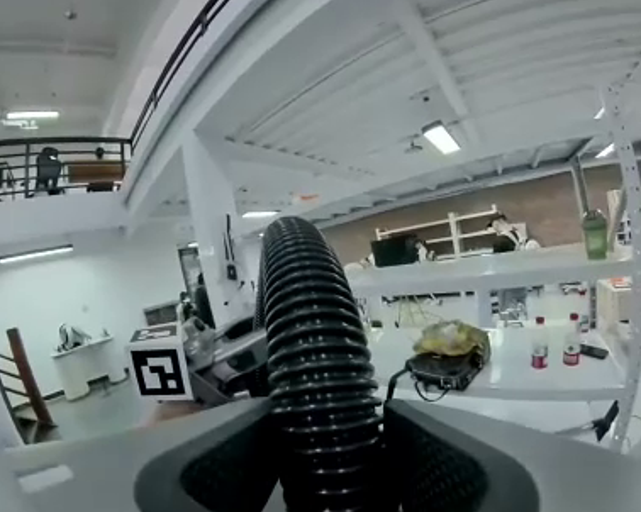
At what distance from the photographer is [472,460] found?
0.163 feet

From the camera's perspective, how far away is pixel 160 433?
6.0 centimetres

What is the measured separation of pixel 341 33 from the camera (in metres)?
1.17

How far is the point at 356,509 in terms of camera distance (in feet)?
0.23

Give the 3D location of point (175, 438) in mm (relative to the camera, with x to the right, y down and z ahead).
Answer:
(-42, 51, 58)

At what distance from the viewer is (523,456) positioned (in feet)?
0.15

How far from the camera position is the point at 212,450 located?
57 millimetres

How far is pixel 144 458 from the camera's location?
4.7cm

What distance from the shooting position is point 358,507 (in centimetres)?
6.8

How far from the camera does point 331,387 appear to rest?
78mm
